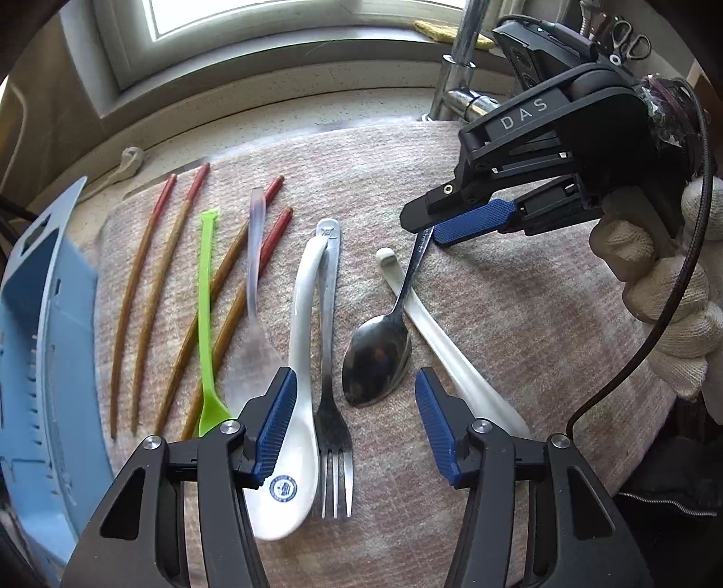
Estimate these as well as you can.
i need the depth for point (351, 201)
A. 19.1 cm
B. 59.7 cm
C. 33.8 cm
A.
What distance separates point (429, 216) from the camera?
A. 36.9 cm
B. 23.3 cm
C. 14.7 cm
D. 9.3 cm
C.
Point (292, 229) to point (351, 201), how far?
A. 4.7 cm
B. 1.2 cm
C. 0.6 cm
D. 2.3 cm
A.
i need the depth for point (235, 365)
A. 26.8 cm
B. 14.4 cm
B.
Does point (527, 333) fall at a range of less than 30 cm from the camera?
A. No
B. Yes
B.
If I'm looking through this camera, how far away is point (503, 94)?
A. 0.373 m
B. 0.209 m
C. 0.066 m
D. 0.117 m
A.
